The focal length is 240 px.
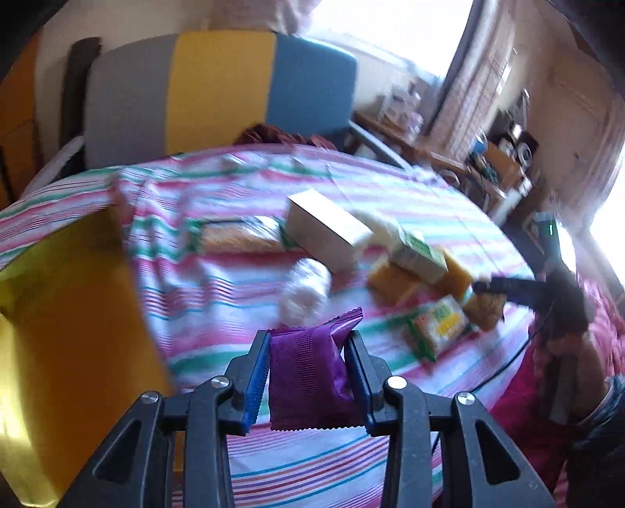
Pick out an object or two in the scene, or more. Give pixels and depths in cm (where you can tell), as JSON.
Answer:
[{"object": "biscuit packet", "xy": [439, 326], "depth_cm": 24.3}, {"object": "purple snack packet", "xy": [306, 375], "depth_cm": 9.0}, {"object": "cracker packet", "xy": [238, 238], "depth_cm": 25.8}, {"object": "open yellow box", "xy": [74, 313]}, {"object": "striped tablecloth", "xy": [242, 313], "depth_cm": 22.0}]

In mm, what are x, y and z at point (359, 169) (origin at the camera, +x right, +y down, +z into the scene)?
(123, -241, 518)

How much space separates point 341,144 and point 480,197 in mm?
1465

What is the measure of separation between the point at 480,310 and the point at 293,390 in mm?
297

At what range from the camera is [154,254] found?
0.769ft

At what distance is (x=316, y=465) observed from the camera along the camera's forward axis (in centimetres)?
14.1

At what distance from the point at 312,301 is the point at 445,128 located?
1.690 m

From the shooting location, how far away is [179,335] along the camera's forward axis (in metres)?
0.190

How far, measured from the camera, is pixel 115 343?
164mm

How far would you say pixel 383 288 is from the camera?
281 millimetres

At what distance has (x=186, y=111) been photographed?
648mm

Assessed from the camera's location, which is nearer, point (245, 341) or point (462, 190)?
point (245, 341)

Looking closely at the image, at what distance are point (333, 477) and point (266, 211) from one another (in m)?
0.328

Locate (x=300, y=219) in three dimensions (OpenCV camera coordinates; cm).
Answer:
(-0.8, -6.4, 28.6)

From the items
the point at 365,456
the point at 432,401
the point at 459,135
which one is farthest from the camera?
the point at 459,135

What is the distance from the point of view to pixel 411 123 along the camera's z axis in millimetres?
1135

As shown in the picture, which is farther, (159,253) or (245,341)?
(159,253)

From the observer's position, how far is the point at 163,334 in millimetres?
188
